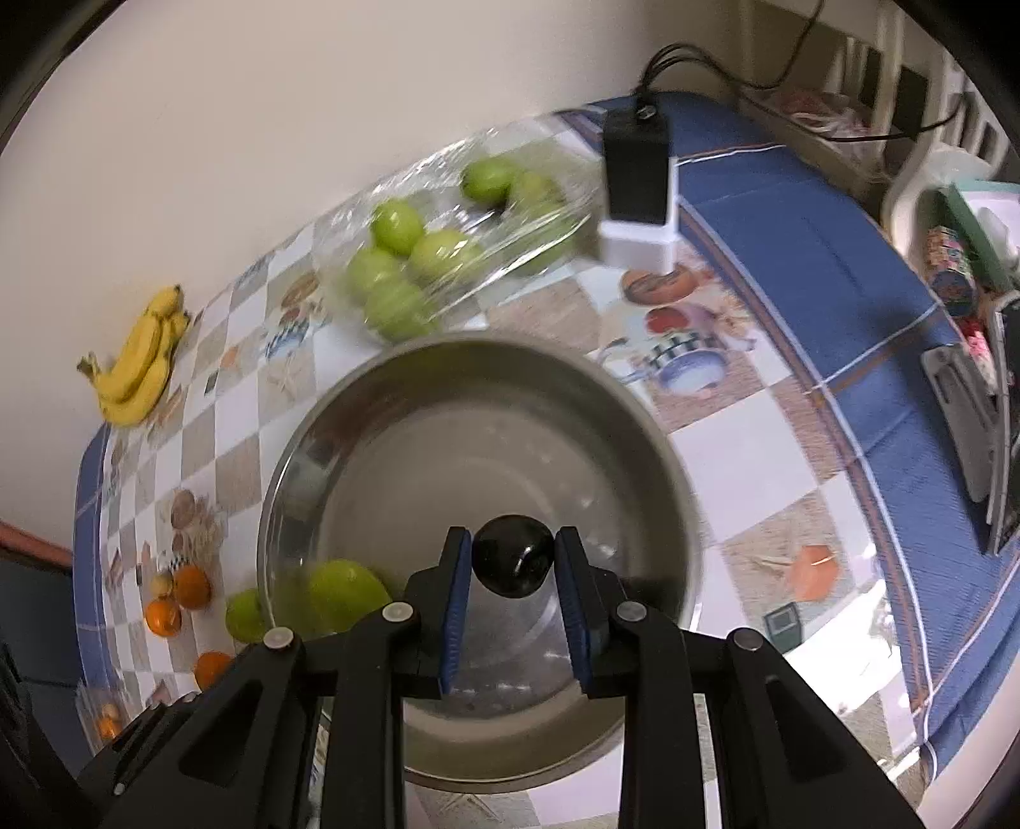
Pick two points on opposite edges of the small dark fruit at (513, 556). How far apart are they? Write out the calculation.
True size ≈ 2.8 cm
Endpoints: (513, 514), (513, 599)
Size in the image = 599 - 514 = 85 px
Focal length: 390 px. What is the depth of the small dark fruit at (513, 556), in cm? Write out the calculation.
Depth = focal length · true size / size in the image = 390 · 2.8 / 85 = 12.8 cm
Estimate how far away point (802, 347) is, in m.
0.18
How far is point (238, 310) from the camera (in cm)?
34.8
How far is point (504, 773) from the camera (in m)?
0.13
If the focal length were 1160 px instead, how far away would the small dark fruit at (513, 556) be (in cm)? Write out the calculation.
Depth = focal length · true size / size in the image = 1160 · 2.8 / 85 = 38.2 cm
